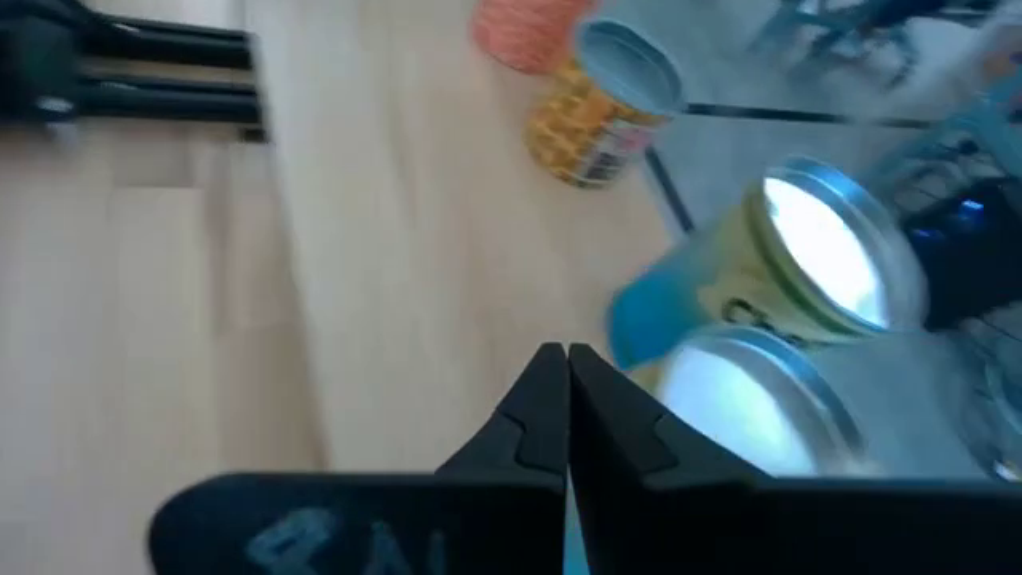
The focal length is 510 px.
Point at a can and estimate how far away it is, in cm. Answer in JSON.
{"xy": [612, 101], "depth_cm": 23.0}
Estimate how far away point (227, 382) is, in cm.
29.8
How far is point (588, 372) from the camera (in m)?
0.090
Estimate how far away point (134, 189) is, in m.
0.329
